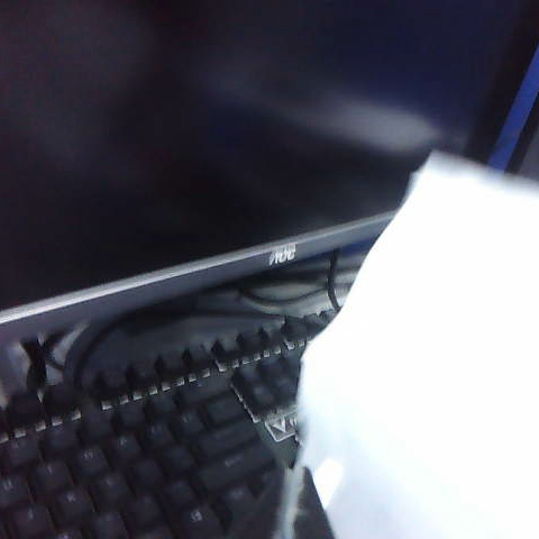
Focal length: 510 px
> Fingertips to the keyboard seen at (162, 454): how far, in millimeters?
It measures 230mm.
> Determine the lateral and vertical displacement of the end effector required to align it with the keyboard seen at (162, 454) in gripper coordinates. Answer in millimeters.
You'd move 96mm left and 155mm down.
